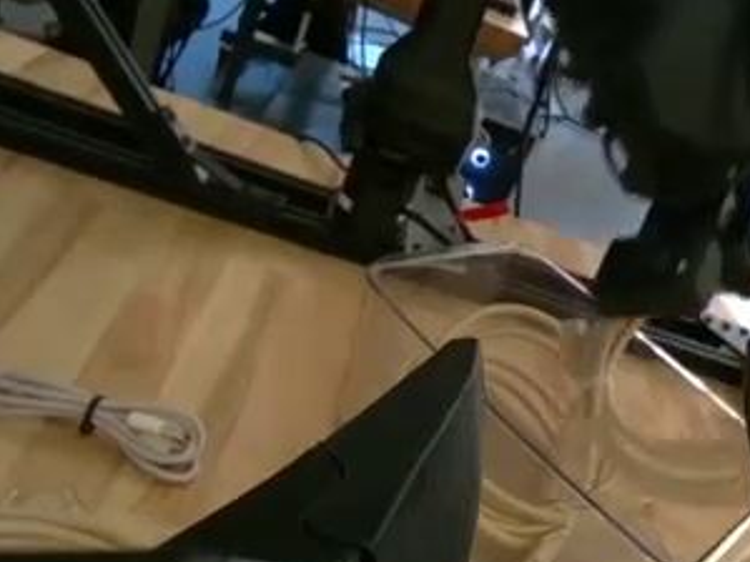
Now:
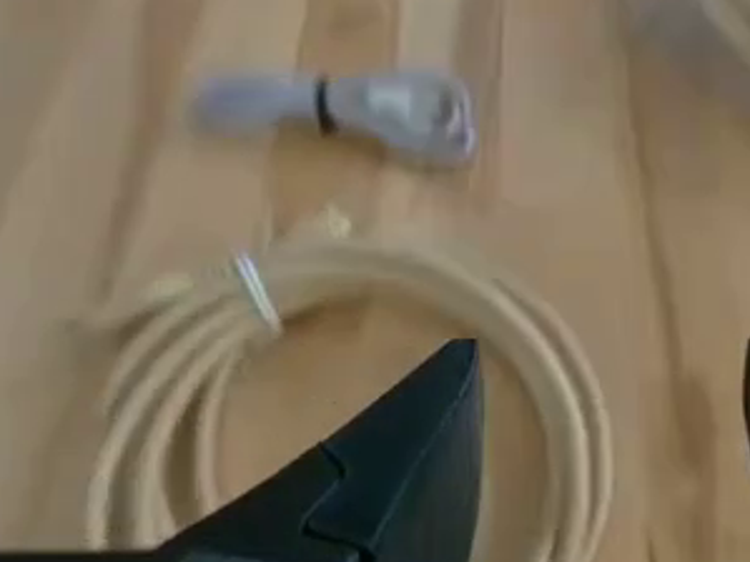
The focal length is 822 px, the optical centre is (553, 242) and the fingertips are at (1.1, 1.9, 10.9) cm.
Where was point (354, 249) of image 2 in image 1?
[78, 521]
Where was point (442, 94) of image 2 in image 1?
[186, 431]
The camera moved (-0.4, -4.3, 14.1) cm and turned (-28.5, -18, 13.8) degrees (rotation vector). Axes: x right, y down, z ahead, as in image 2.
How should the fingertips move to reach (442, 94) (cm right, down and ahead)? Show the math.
Same point in image 1: (186, 431)
Lens distortion: small, but there's too little parallax to triangulate reliably
Estimated depth ≈ 31.6 cm
Right of the camera = (x - centre x) × depth / focal length = (442 - 553) × 31.6 / 822 = -4.3 cm
Down from the camera = (y - centre y) × depth / focal length = (94 - 242) × 31.6 / 822 = -5.7 cm
Offset = (right, down, depth) - fingertips = (-4.3, -5.7, 31.6) - (1.1, 1.9, 10.9) = (-5.4, -7.6, 20.7) cm
Between the fingers? no
